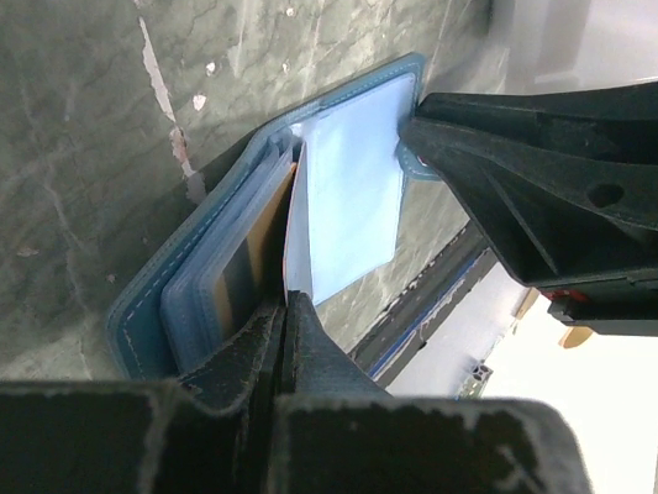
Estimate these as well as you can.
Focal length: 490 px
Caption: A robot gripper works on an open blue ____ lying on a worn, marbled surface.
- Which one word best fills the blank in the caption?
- Wallet
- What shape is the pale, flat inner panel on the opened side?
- Roughly rectangular
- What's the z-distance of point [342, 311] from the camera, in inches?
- 10.3 inches
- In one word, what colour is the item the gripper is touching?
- Blue
